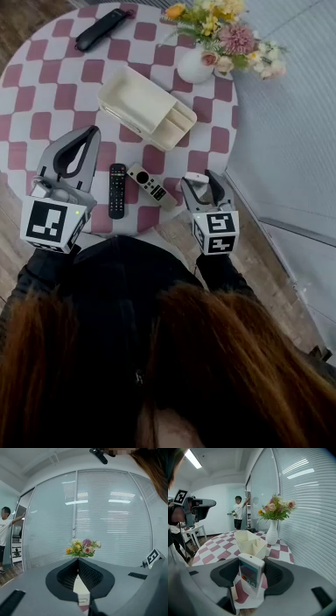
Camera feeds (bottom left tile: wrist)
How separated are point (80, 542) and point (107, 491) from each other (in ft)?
2.553

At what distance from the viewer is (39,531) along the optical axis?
0.707m

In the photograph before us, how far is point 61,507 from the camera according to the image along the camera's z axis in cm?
71.0

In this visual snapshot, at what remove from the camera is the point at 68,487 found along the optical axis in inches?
29.58

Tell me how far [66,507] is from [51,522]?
291 millimetres

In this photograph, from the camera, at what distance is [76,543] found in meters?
0.426

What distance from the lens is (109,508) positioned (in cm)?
63.7

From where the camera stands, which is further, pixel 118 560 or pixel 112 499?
pixel 112 499

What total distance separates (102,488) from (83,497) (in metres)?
0.332

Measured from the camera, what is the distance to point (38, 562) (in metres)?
0.651

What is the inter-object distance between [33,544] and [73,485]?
3.844 ft

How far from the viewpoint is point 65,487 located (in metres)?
0.759

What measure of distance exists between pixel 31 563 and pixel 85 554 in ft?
3.370

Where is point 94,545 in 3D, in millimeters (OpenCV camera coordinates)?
(75, 95, 391)

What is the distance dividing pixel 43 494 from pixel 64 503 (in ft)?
1.945

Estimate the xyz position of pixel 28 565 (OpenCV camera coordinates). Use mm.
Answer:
(-1005, 640, 662)

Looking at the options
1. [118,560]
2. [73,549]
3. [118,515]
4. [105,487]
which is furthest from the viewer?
[105,487]

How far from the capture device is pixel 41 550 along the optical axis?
665mm

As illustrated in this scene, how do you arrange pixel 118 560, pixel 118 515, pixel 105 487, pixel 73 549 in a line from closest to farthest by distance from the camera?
pixel 73 549 < pixel 118 560 < pixel 118 515 < pixel 105 487

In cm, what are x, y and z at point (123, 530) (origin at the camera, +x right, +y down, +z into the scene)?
(45.8, -1.3, 59.2)

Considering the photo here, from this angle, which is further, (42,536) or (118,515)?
(42,536)

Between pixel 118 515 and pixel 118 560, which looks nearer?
pixel 118 560

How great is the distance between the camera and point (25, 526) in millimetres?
761
